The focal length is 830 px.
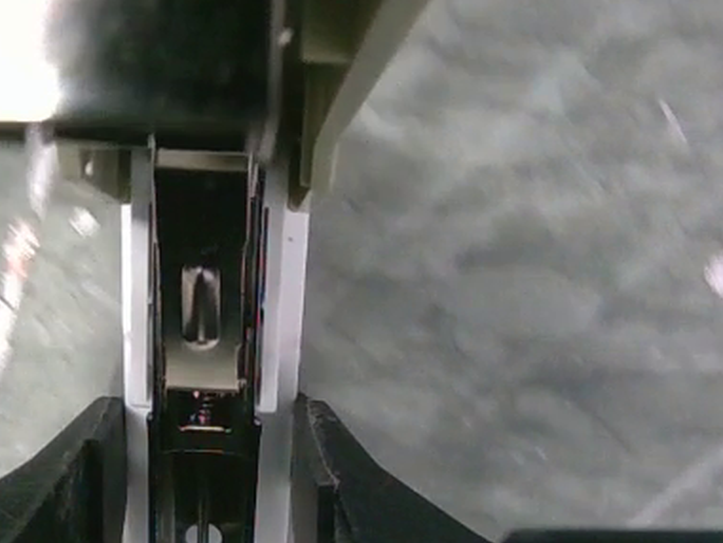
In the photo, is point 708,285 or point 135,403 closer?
point 135,403

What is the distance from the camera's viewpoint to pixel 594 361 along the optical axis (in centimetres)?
15.5

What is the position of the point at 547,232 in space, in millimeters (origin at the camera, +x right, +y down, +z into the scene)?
(31, -6, 147)

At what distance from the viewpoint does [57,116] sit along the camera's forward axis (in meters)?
0.09

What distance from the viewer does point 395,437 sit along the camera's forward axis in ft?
0.51

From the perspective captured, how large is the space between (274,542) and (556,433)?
0.185ft

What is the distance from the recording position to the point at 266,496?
5.47 inches

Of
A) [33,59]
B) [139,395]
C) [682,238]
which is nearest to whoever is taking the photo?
[33,59]

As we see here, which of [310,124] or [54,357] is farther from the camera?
[54,357]

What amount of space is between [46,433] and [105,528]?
0.03 metres

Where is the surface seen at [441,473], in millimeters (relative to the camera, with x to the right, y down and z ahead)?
(15, 39, 158)

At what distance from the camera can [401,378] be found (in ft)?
0.50

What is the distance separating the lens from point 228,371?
0.13 metres

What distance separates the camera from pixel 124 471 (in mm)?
138

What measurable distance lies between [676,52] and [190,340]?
90mm

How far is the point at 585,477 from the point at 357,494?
0.262 ft

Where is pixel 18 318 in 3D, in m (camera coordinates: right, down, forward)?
(-0.061, 0.008, 0.139)

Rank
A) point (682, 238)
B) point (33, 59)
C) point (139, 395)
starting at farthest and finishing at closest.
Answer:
point (682, 238) > point (139, 395) > point (33, 59)

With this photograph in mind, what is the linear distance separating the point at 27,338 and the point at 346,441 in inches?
2.48

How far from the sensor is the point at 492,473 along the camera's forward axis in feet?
0.52

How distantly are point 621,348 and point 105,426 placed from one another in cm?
9.2

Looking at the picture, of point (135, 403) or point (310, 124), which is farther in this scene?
point (135, 403)

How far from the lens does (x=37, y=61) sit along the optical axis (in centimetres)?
8.7
